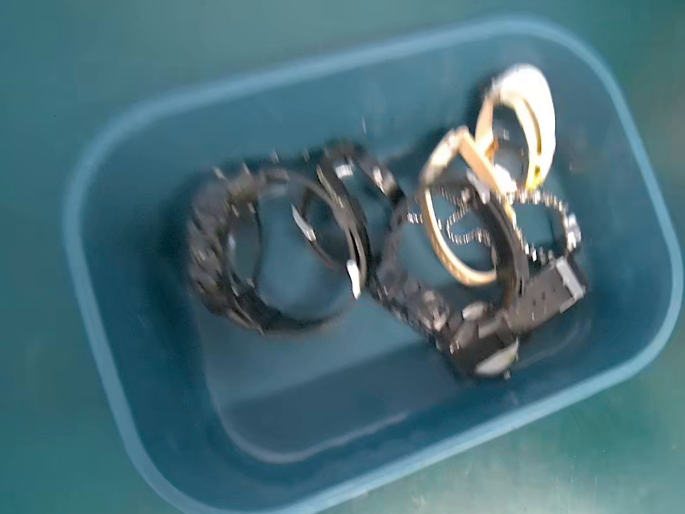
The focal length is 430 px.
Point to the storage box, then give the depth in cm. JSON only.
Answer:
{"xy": [641, 204], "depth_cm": 18.2}

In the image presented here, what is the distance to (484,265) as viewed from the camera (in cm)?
23.4

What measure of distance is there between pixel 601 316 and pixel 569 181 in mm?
74

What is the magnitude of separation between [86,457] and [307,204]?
0.15m

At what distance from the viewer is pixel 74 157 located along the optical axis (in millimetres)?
261

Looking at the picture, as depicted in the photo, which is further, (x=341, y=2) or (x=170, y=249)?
(x=341, y=2)

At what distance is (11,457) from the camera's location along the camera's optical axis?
0.23 m

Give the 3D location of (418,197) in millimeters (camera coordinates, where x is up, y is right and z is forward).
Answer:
(28, 41, 228)

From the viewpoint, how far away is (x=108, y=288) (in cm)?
19.0

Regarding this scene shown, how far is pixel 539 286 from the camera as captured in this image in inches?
8.18

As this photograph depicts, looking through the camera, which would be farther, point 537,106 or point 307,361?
point 307,361

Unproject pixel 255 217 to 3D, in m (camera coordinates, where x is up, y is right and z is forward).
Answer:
(0.017, -0.042, 0.242)

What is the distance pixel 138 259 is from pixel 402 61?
0.14 metres

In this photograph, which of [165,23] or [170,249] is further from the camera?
[165,23]

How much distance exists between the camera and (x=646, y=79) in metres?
0.26

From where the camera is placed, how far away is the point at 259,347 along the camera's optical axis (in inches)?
9.09

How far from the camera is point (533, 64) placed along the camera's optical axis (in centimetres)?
20.7

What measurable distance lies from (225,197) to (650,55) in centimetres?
27.5
